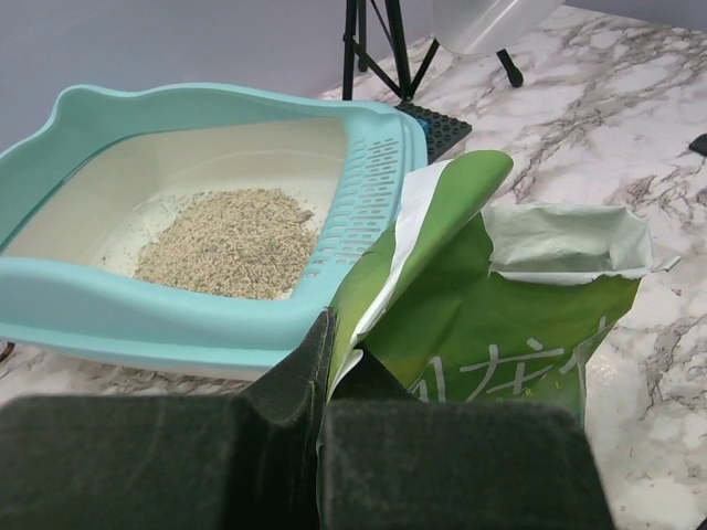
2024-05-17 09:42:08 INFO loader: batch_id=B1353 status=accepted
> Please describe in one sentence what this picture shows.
A dark gripper holds a green and white bag beside a teal-rimmed tray containing a pile of beige granules, on a marble-patterned surface.
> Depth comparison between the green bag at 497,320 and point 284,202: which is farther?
Point 284,202.
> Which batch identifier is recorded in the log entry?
The recorded batch identifier is B1353.
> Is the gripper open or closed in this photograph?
Closed on a bag
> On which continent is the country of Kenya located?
Africa
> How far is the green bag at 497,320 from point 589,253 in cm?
4.6 centimeters.
